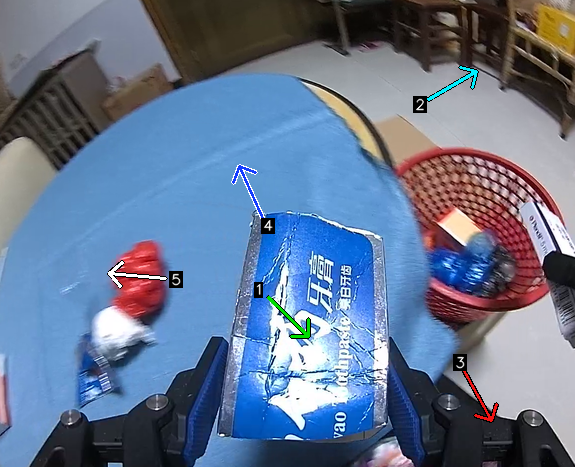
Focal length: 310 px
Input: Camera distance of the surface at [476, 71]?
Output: 1.506 m
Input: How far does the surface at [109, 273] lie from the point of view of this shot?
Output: 0.334 m
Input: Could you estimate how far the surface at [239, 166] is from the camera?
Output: 0.374 m
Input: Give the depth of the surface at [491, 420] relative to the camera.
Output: 0.061 m
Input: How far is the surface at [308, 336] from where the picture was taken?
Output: 0.097 m
